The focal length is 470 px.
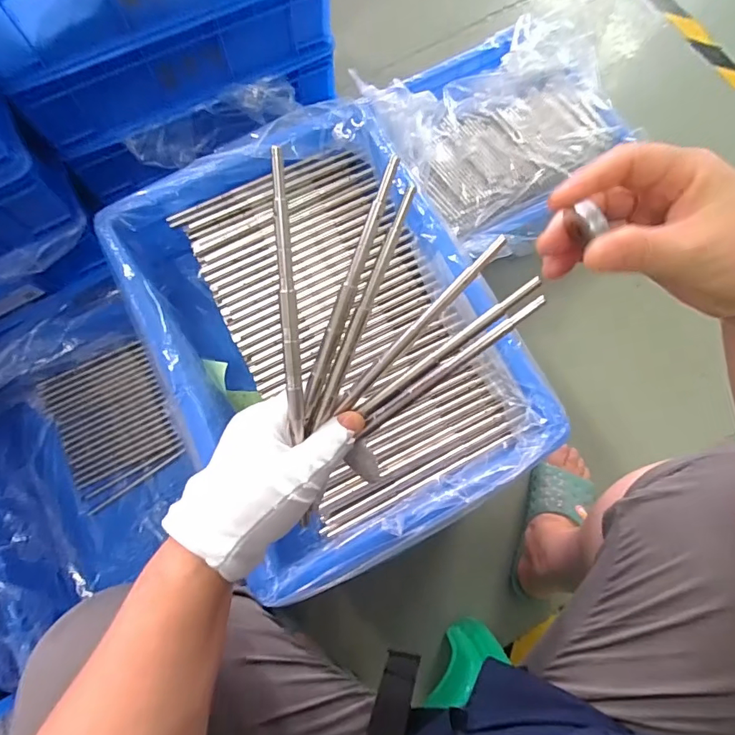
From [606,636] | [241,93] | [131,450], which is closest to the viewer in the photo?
[606,636]

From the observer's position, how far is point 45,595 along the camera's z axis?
587mm

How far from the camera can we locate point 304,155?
1.647 feet

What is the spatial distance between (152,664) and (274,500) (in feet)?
0.31

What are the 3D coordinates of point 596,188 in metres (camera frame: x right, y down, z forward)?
(0.110, -0.086, 0.228)

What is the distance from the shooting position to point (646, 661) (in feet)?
1.09

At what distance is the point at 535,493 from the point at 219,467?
0.55 metres

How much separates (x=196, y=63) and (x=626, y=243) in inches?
23.12

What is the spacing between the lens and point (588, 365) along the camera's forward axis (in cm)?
76.5

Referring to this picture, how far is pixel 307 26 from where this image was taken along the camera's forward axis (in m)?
0.62

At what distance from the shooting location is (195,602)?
244mm

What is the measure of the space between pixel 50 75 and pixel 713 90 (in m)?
1.09

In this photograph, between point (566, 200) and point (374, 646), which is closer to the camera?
point (566, 200)

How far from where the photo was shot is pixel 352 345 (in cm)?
26.8

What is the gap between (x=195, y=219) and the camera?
0.50 meters

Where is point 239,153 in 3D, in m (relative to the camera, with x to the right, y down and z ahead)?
(-0.131, -0.220, 0.488)

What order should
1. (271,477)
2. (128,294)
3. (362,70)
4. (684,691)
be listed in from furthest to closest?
(362,70)
(128,294)
(684,691)
(271,477)

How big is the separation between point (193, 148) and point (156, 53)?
0.367 ft

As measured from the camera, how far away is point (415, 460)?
1.446 feet

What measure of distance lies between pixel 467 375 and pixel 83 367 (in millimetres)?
591

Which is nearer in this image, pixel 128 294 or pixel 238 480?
pixel 238 480

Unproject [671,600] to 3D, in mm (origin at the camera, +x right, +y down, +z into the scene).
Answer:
(209, 160, 326)
